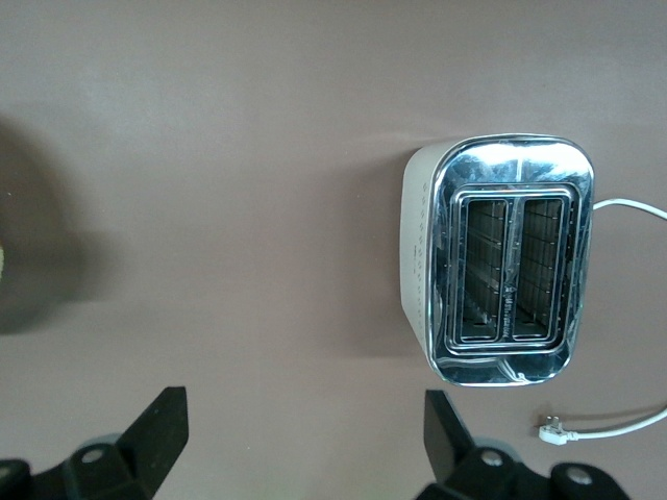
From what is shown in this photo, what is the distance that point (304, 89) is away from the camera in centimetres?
51.1

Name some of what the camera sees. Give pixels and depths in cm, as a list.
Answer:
- toaster (512, 260): 37.8 cm

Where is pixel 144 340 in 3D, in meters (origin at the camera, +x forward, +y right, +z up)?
(0.580, -0.278, -0.128)

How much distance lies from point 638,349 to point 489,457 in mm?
654

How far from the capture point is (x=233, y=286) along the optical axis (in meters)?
0.566

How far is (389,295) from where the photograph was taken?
573mm

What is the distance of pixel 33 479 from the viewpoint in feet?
0.331

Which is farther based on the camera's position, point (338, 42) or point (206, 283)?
point (206, 283)

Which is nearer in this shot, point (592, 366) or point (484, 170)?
point (484, 170)

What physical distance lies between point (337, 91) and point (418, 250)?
238 mm

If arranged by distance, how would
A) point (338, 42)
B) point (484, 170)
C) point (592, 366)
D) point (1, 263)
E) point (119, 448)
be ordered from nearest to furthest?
point (119, 448) → point (484, 170) → point (338, 42) → point (1, 263) → point (592, 366)

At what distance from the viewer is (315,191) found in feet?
1.768

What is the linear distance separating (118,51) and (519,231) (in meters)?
0.514

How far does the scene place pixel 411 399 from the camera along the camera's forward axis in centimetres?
61.1

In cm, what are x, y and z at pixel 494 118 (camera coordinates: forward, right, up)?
(52.4, 20.7, 17.5)

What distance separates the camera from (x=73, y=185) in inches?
20.87

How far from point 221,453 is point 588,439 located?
0.577m

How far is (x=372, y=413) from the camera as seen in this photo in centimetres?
61.4
